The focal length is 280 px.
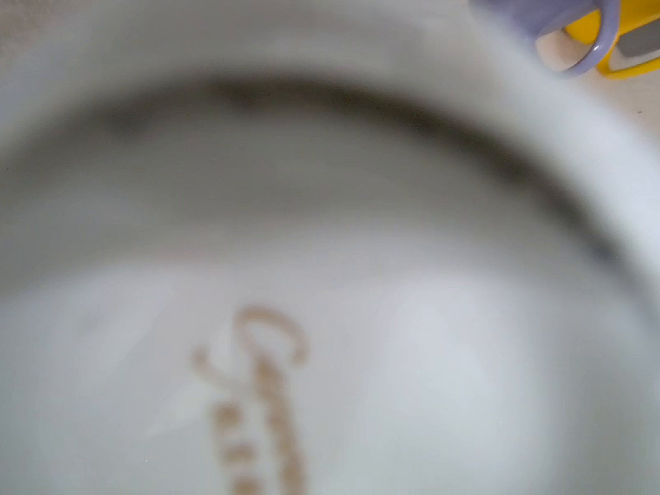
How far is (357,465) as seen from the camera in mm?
63

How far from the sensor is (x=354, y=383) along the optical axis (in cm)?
13.2

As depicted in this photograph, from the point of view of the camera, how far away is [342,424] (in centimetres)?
7.4

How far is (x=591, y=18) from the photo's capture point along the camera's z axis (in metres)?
0.21

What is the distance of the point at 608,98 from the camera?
0.27 meters

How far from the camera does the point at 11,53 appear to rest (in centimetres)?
14.7

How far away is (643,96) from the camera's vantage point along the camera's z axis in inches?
11.04
